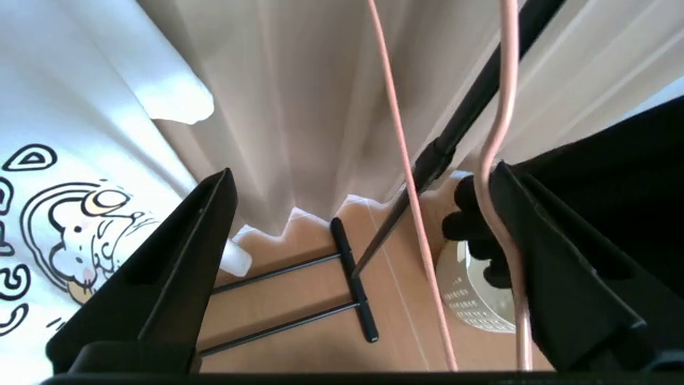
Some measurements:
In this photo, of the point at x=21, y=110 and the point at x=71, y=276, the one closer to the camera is the point at x=21, y=110.
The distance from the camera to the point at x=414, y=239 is 1.190 m.
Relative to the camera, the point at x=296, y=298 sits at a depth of 1.080 m.
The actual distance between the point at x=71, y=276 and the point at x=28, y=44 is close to 0.231 m.
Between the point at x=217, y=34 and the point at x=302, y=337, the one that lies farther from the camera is the point at x=302, y=337.
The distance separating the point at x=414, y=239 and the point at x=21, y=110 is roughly 1.077 m.
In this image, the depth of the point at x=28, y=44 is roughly 0.238 m.
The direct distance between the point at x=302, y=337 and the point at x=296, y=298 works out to 0.113 m.
